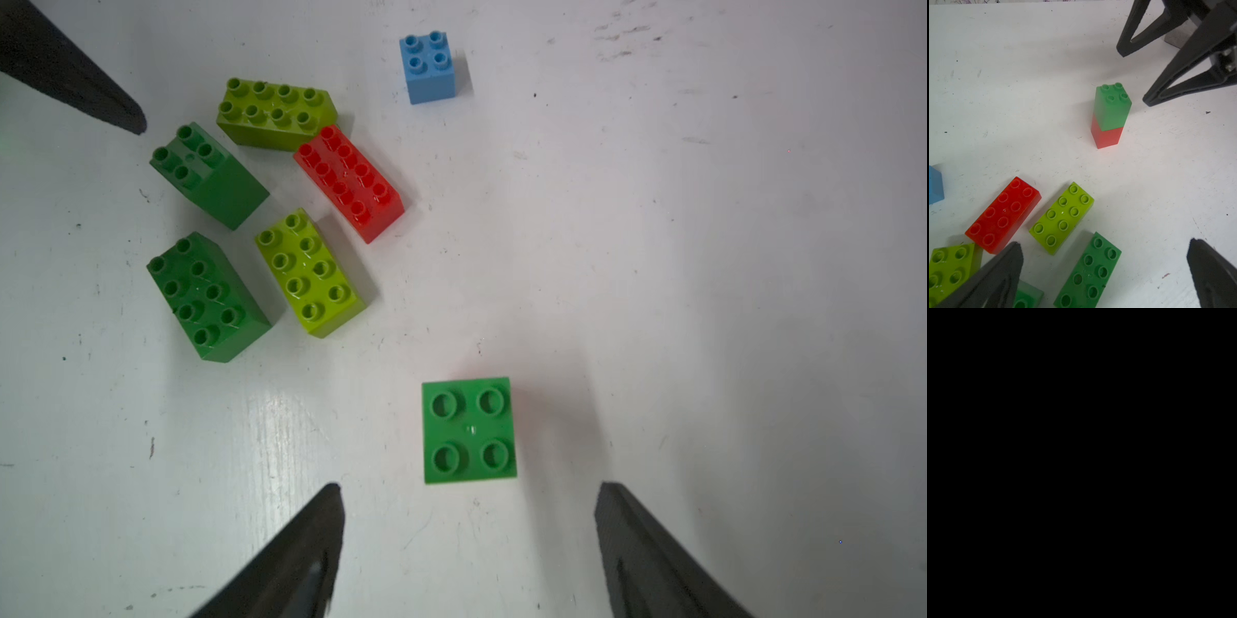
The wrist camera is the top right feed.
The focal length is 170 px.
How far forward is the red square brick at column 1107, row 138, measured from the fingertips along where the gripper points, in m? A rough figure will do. Around 0.15 m forward.
